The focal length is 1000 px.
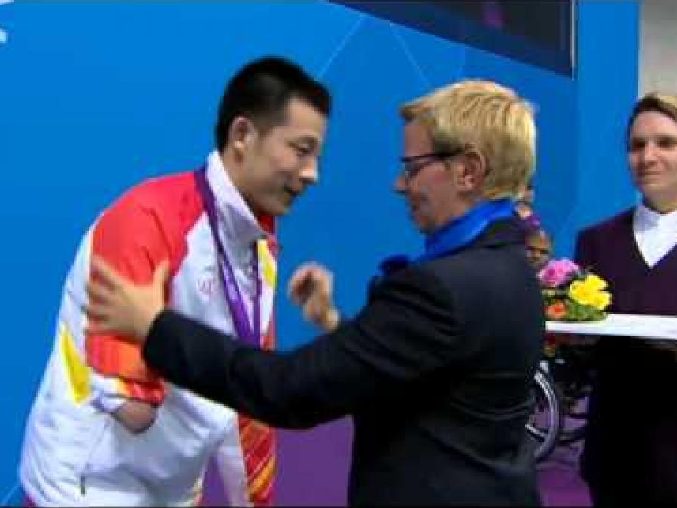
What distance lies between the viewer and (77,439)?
165 centimetres

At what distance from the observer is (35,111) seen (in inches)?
120

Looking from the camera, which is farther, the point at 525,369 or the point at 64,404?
the point at 64,404

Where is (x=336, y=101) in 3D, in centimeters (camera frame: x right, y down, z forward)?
(-1, -66, 432)

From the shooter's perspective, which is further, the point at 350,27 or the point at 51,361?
the point at 350,27

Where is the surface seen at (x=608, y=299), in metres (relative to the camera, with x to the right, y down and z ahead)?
(0.60, 0.10, 2.24)

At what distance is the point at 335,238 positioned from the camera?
4.41 metres

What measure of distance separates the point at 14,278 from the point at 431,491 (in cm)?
205

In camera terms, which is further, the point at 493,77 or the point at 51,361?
the point at 493,77

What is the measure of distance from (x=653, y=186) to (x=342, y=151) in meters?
2.39

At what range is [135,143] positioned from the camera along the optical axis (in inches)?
133

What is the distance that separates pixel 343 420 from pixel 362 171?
292cm

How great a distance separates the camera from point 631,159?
2152 millimetres

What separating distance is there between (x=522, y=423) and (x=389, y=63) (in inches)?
132

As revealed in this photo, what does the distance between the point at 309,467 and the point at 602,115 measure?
4860 mm

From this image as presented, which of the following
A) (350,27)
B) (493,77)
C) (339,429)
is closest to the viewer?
(339,429)

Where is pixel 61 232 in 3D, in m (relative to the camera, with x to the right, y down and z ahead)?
(-0.88, -0.07, 3.16)

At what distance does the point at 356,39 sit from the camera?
14.3ft

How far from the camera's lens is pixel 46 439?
1.70m

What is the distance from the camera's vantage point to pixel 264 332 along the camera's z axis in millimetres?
1779

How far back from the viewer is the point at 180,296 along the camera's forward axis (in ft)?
5.24

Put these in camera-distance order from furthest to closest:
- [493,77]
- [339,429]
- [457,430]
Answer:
[493,77], [339,429], [457,430]

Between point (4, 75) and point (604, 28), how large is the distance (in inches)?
167
